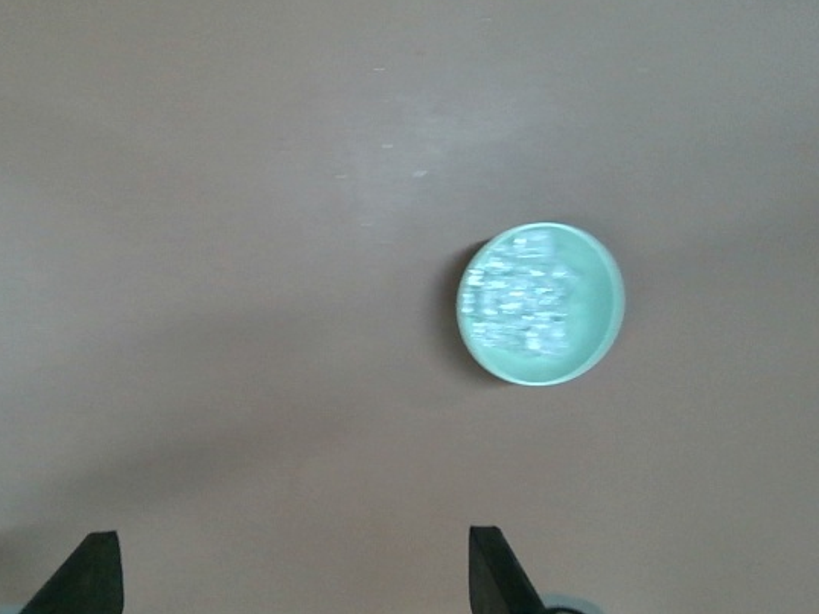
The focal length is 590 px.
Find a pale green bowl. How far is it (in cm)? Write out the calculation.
Pixel: (597, 299)
Edges: (540, 223), (540, 384)
Size in pixels = 384 - 223 = 161 px
True size ~ 13.8 cm
Depth = focal length * true size / size in pixels = 590 * 13.8 / 161 = 50.6 cm
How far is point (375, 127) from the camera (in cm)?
50.8
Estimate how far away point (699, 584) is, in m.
0.583
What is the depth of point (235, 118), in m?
0.502
